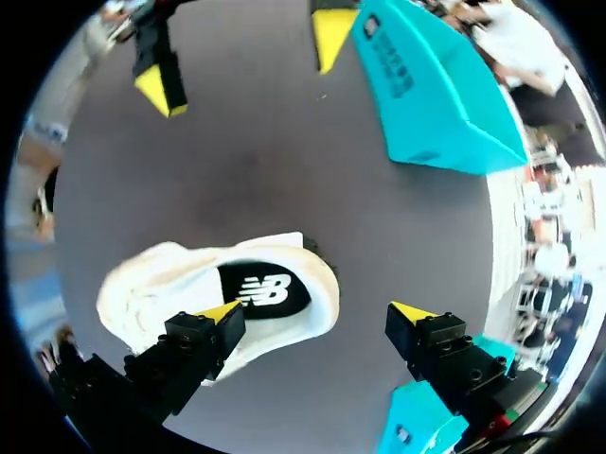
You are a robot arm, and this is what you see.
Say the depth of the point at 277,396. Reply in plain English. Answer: The point at 277,396 is at a depth of 22.0 centimeters.
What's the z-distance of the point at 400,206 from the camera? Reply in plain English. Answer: The point at 400,206 is at a depth of 26.9 centimeters.
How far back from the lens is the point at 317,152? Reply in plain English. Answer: From the viewpoint of this photo, the point at 317,152 is 23.8 centimeters away.
